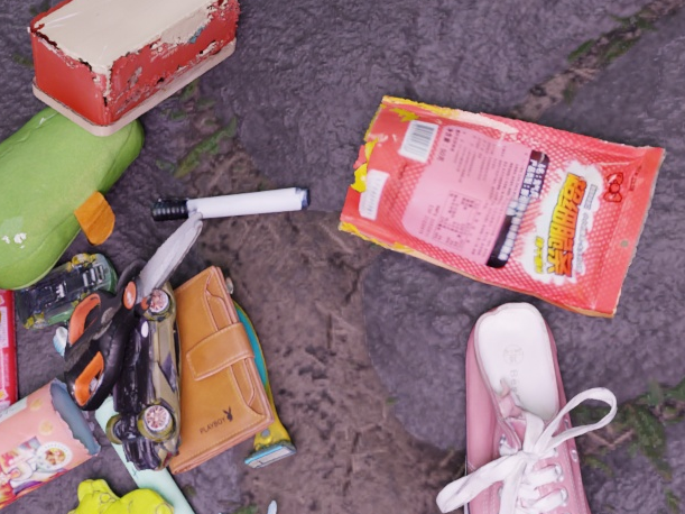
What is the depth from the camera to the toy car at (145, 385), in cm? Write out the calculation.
Edge pixels: (139, 276), (139, 468)
Physical span across the view: about 14.2 cm
Span in pixels = 468 - 276 = 192 px
Focal length: about 1030 px
Depth = focal length * physical span / span in pixels = 1030 * 14.2 / 192 = 76.2 cm
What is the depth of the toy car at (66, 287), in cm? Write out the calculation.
Edge pixels: (17, 321), (111, 263)
Physical span across the view: about 9.1 cm
Span in pixels = sqrt((111 - 17)^2 + (321 - 263)^2) = 110 px
Depth = focal length * physical span / span in pixels = 1030 * 9.1 / 110 = 85.2 cm
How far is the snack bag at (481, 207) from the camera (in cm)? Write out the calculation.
Edge pixels: (354, 159), (639, 239)
Physical span across the view: about 21.4 cm
Span in pixels = sqrt((639 - 354)^2 + (239 - 159)^2) = 296 px
Depth = focal length * physical span / span in pixels = 1030 * 21.4 / 296 = 74.5 cm
